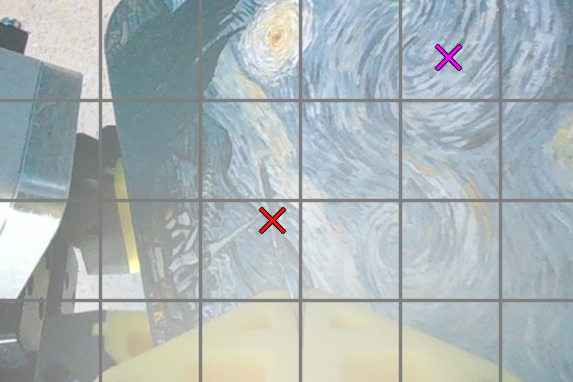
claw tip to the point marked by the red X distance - 2.6 centimeters
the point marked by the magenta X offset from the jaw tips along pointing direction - 2.5 centimeters
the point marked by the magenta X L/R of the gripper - right
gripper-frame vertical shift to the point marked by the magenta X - up by 3.8 centimeters
